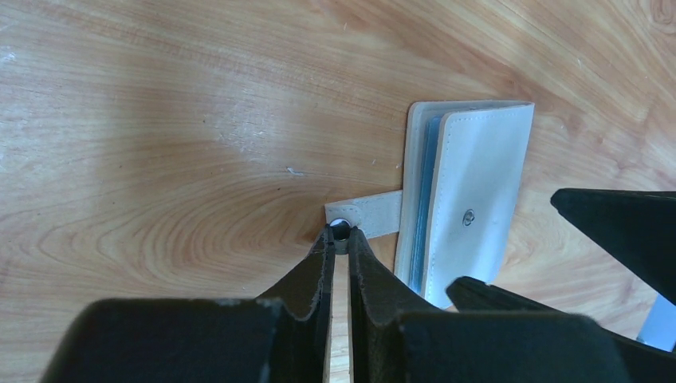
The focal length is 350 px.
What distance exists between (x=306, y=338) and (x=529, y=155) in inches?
8.57

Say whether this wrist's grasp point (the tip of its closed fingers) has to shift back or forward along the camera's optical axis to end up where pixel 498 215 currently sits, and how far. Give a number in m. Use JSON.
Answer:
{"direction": "forward", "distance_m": 0.041}

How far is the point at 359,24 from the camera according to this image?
13.0cm

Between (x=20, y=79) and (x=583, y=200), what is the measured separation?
234 mm

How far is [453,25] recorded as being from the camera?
15.3 cm

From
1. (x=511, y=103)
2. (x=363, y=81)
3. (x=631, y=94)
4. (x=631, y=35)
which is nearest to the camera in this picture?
(x=363, y=81)

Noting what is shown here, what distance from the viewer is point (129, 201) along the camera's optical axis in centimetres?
10.8

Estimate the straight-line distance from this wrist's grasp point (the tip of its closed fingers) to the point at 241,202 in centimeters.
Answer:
4.5

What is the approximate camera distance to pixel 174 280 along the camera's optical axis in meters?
0.123

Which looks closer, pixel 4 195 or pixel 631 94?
pixel 4 195

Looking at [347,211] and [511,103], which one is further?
[511,103]

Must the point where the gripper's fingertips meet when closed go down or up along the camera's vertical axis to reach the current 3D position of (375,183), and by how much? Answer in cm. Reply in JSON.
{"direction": "up", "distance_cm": 2.2}

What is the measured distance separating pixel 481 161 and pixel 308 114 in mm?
89

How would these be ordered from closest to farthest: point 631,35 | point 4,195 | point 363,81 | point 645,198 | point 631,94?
point 4,195 < point 363,81 < point 645,198 < point 631,35 < point 631,94

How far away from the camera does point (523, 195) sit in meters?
0.229

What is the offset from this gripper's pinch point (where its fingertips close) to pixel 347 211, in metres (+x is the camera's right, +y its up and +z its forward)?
(0.003, 0.010, 0.005)

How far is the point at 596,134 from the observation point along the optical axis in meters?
0.257

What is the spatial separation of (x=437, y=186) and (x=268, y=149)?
0.075 m

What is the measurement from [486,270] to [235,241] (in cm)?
14.5

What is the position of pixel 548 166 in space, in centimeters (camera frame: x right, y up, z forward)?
(14.0, 2.0, 23.5)

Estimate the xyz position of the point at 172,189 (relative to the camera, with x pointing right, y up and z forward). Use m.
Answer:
(-0.057, 0.002, 0.113)

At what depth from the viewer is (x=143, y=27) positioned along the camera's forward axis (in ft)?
0.314

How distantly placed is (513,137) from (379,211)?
81 millimetres

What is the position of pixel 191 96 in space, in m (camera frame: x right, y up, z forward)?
(-0.048, 0.031, 0.108)

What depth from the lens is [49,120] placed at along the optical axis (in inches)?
3.60

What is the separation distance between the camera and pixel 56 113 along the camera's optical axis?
92 mm

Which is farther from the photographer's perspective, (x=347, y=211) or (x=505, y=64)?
(x=505, y=64)
